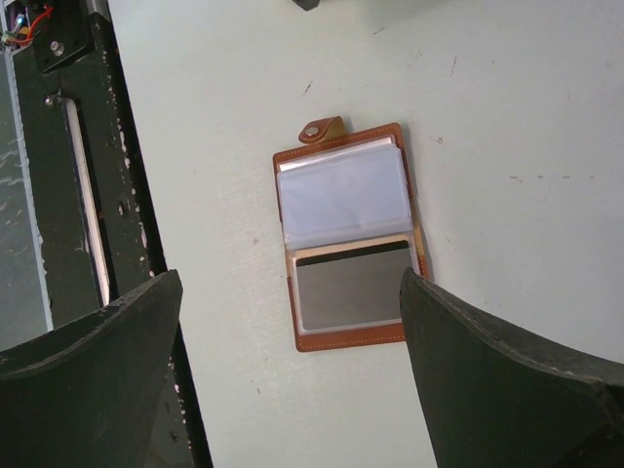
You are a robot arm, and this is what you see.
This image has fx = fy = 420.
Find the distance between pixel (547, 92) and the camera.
0.297 meters
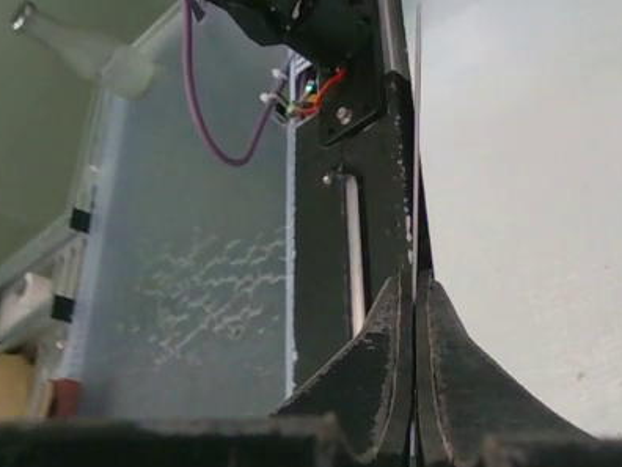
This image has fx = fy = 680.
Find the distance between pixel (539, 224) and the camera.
0.395 meters
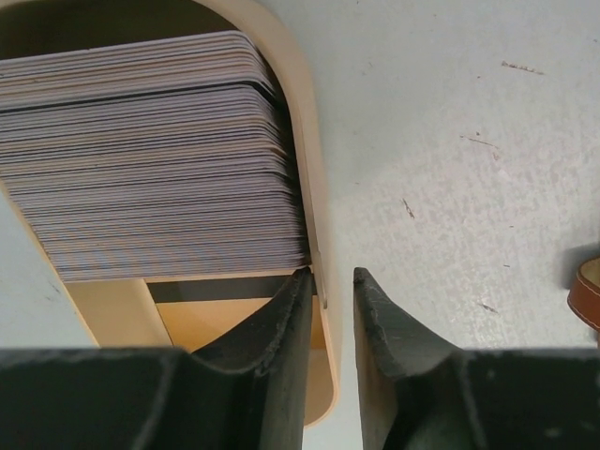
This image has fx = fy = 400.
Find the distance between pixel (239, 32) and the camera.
0.098 meters
